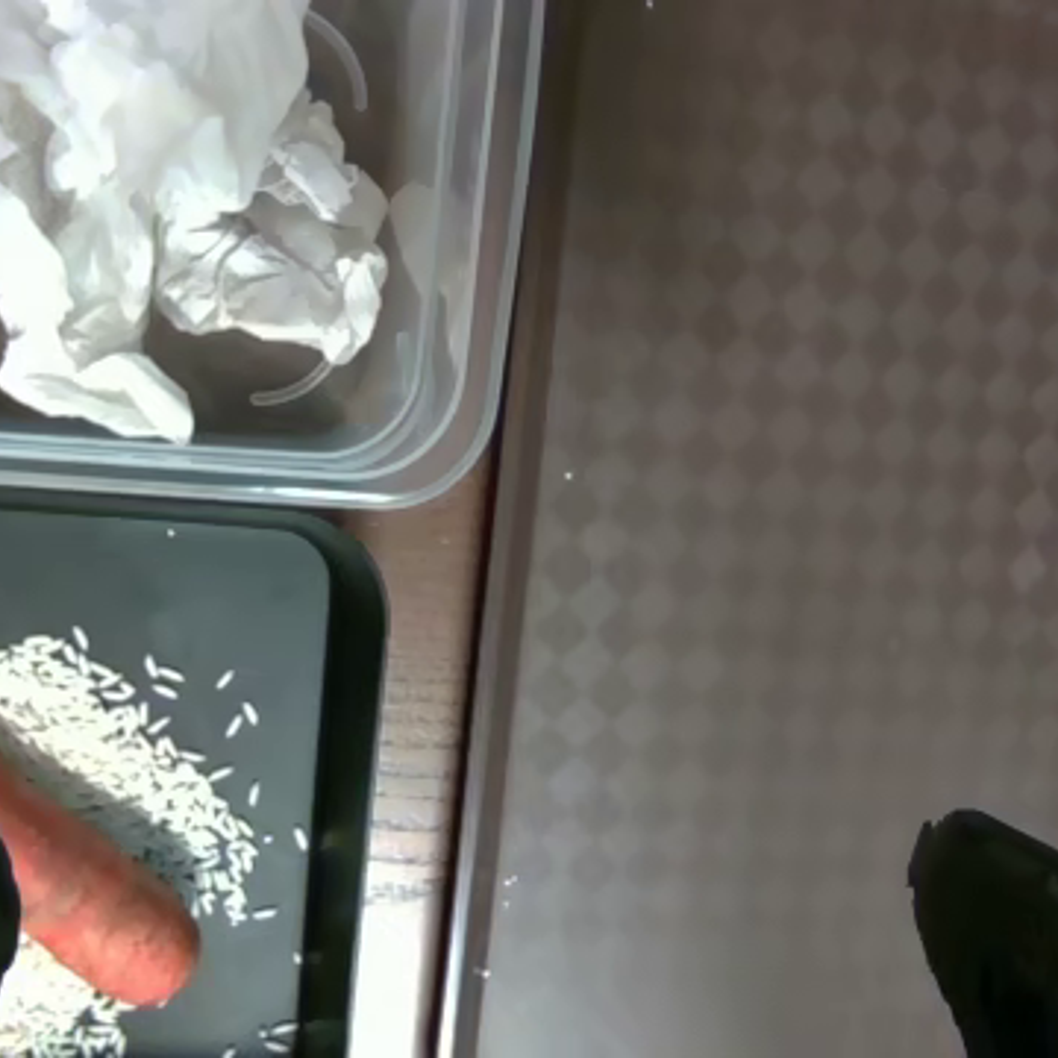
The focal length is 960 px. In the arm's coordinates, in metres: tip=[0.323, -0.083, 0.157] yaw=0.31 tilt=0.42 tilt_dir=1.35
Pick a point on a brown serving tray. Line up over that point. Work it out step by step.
Brown serving tray: pixel (921, 442)
Spot straight below the gripper: (316, 597)
Gap right in the image ≈ 0.180 m
Gap up in the image ≈ 0.042 m
Image right, in the arm's axes = (cos(yaw), sin(yaw)) = (cos(0.31), sin(0.31)) = (0.952, 0.305)
Image up, in the arm's axes = (-sin(yaw), cos(yaw)) = (-0.305, 0.952)
Move = gap right * image right + gap up * image up = 0.180 * (0.952, 0.305) + 0.042 * (-0.305, 0.952) = (0.159, 0.095) m
Goal = tip + move = (0.323, -0.083) + (0.159, 0.095) = (0.482, 0.012) m
Length of the move = sqrt(0.159^2 + 0.095^2) = 0.185 m
Lined up already (within 0.02 m)? 0.185 >= 0.02, so no
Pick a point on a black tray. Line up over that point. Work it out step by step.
Black tray: pixel (318, 648)
Spot straight below the gripper: (316, 597)
Gap right in the image ≈ 0.001 m
Gap up in the image ≈ -0.014 m
Image right, in the arm's axes = (cos(yaw), sin(yaw)) = (cos(0.31), sin(0.31)) = (0.952, 0.305)
Image up, in the arm's axes = (-sin(yaw), cos(yaw)) = (-0.305, 0.952)
Move = gap right * image right + gap up * image up = 0.001 * (0.952, 0.305) + (-0.014) * (-0.305, 0.952) = (0.005, -0.013) m
Goal = tip + move = (0.323, -0.083) + (0.005, -0.013) = (0.328, -0.096) m
Length of the move = sqrt(0.005^2 + (-0.013)^2) = 0.014 m
Lined up already (within 0.02 m)? 0.014 < 0.02, so yes
